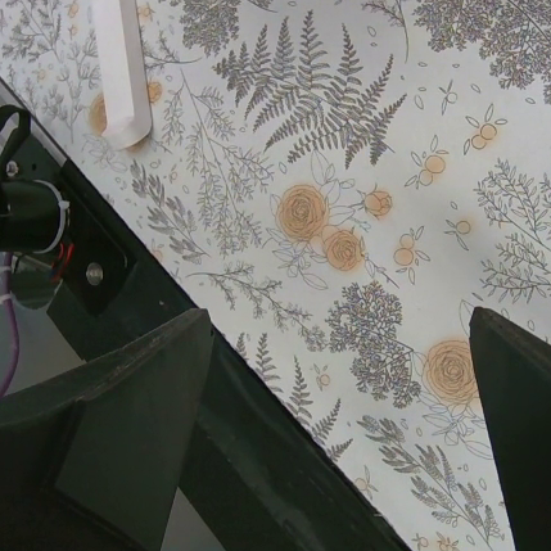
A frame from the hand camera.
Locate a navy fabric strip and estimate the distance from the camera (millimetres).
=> Not visible.
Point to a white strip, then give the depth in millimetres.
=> (120, 45), 400 mm
